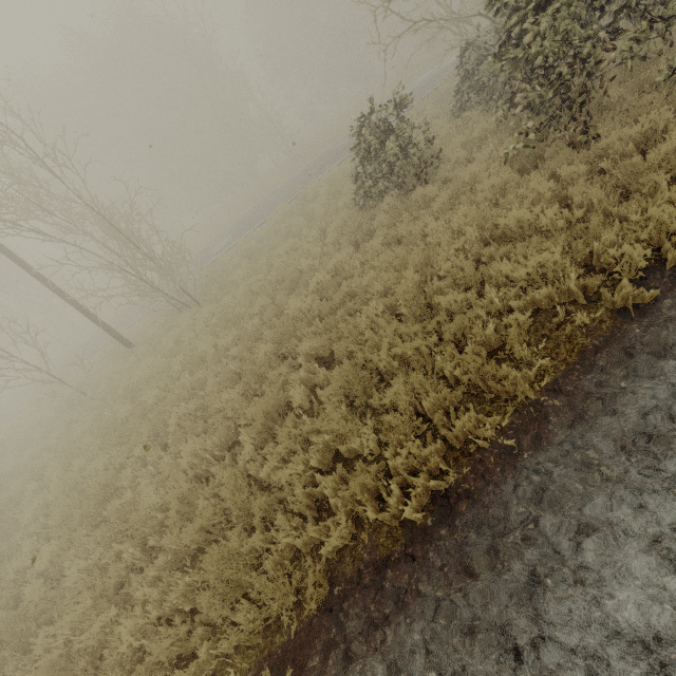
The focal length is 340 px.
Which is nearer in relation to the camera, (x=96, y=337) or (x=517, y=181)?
(x=517, y=181)

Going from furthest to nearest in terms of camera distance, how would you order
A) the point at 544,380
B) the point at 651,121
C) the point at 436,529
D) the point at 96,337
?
the point at 96,337
the point at 651,121
the point at 544,380
the point at 436,529

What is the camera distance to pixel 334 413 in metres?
4.78

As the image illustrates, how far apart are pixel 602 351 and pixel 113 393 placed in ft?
42.0

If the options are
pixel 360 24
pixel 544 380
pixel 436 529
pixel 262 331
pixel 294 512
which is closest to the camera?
pixel 436 529

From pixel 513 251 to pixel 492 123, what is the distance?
6080 mm

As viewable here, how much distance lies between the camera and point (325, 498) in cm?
446

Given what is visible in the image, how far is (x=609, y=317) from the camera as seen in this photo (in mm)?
4012

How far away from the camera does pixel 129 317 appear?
68.6 feet

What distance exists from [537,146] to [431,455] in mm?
7320

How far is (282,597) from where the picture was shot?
360cm

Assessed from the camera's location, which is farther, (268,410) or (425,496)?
(268,410)

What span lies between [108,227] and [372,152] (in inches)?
372

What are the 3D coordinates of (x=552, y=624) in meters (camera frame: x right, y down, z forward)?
(1.70, 2.26, 2.67)

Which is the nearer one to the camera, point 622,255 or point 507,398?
point 507,398

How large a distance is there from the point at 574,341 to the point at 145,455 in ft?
29.4

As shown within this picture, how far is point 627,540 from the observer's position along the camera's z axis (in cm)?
276

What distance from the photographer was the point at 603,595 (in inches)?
104

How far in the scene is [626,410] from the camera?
11.0 ft

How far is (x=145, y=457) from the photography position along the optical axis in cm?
734

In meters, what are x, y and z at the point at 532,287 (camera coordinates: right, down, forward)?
(2.75, -0.71, 4.78)

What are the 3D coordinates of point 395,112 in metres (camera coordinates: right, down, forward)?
(1.48, -5.80, 8.70)
